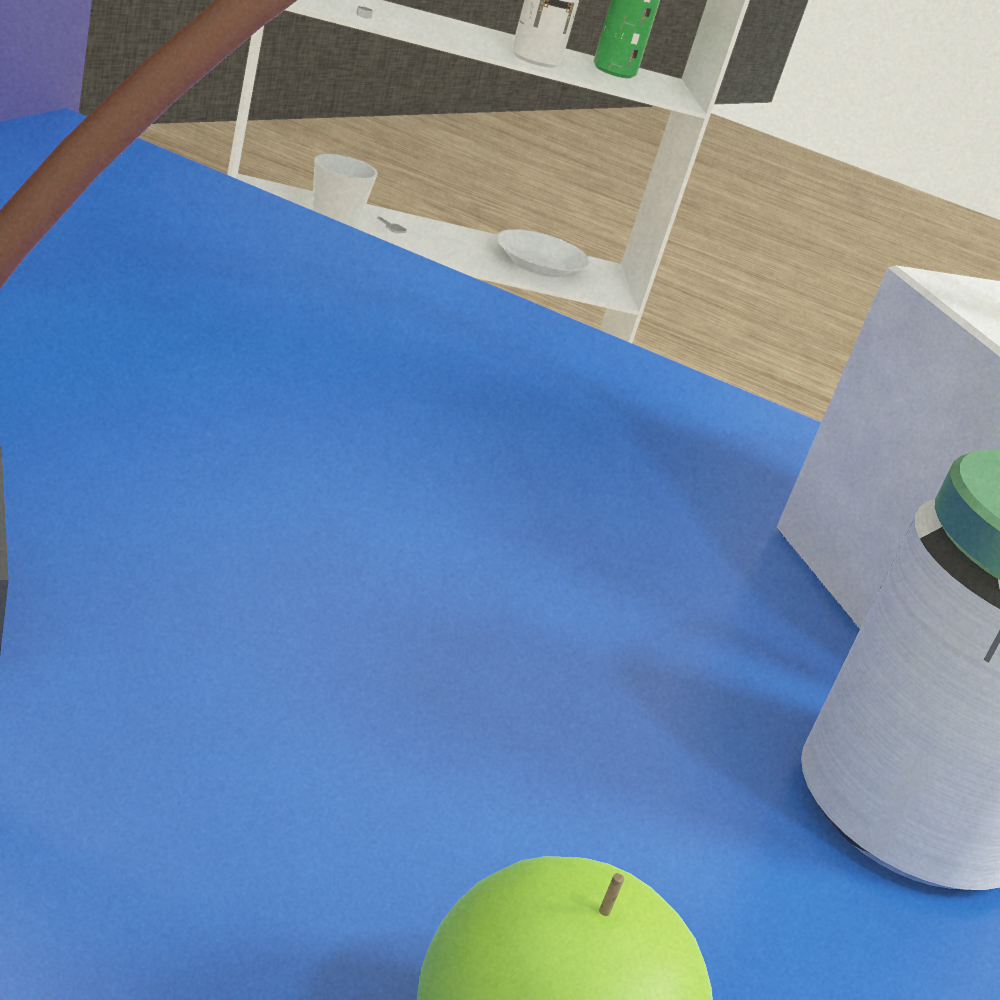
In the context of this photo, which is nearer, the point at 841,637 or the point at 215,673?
the point at 215,673

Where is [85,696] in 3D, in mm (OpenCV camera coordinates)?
(-118, 56, 399)

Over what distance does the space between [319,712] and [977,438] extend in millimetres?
248

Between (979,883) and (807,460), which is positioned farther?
(807,460)

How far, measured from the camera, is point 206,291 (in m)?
0.656

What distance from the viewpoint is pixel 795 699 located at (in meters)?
0.494

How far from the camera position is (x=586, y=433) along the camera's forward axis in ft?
2.079

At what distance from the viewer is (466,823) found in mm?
396

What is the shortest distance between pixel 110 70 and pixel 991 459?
9.600 feet

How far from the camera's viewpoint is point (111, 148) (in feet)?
1.239

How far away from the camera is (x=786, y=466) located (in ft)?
2.167

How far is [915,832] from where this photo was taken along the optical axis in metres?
0.413

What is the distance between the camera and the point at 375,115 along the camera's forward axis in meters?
3.699

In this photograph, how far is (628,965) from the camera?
11.29 inches

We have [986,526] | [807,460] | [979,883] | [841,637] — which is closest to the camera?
[986,526]

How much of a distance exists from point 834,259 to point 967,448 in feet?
10.933

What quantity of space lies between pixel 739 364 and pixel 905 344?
236.2 centimetres

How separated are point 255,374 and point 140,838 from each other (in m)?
0.276

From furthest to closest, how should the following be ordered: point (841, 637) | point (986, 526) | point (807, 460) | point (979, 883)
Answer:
1. point (807, 460)
2. point (841, 637)
3. point (979, 883)
4. point (986, 526)

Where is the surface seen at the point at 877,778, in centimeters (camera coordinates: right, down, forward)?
(11.2, 8.3, 41.5)

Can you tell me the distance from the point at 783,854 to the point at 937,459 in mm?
167

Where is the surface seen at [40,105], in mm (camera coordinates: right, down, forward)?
(-263, -226, 802)
